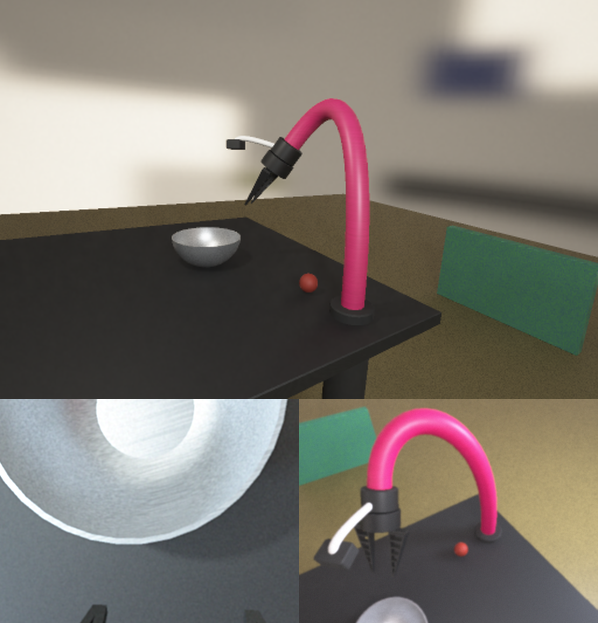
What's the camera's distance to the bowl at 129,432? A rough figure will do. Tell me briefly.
12 inches from the camera.

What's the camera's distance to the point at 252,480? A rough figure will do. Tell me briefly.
9 inches from the camera.

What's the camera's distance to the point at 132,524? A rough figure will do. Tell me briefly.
10 inches from the camera.

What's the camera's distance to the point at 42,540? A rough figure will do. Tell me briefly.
13 inches from the camera.

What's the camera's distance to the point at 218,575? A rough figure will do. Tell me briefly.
12 inches from the camera.

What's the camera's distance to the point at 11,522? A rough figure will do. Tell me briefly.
13 inches from the camera.

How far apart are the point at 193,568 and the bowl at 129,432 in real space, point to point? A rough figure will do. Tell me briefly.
roughly 4 inches

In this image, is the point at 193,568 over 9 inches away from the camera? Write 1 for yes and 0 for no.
1

